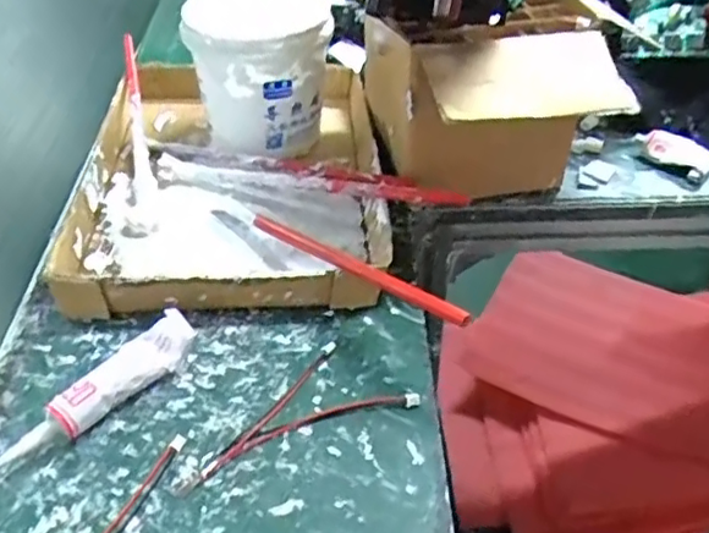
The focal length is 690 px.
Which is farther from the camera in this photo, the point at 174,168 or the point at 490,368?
the point at 490,368

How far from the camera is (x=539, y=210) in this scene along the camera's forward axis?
22.88 inches

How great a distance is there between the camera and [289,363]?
0.457 metres

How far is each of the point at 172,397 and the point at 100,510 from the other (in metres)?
0.080

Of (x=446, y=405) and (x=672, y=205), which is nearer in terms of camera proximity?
(x=672, y=205)

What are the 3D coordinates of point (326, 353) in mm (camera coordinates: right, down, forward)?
(-18, 59, 462)

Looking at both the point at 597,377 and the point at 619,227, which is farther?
the point at 597,377

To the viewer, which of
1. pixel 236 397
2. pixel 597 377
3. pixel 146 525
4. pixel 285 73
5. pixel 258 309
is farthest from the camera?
pixel 597 377

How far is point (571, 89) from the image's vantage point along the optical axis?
552 millimetres

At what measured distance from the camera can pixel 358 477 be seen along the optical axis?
0.394 m

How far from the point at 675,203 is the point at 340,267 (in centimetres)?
31.1

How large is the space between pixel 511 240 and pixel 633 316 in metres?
0.489

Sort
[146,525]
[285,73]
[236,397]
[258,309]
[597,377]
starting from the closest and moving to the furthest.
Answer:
[146,525] < [236,397] < [258,309] < [285,73] < [597,377]

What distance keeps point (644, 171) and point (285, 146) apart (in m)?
0.323

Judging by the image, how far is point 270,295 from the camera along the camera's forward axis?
48.5 cm

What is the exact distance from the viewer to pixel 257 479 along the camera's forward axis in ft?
1.288

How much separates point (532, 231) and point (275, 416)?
0.979ft

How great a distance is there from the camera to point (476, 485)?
0.897 metres

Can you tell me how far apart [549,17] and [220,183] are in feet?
0.979

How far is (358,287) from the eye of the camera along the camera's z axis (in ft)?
1.570

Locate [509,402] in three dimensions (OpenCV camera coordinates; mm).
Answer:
(222, 196, 991)

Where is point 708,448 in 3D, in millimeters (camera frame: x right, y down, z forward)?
(431, 221, 840)

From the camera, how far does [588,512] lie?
0.849 m
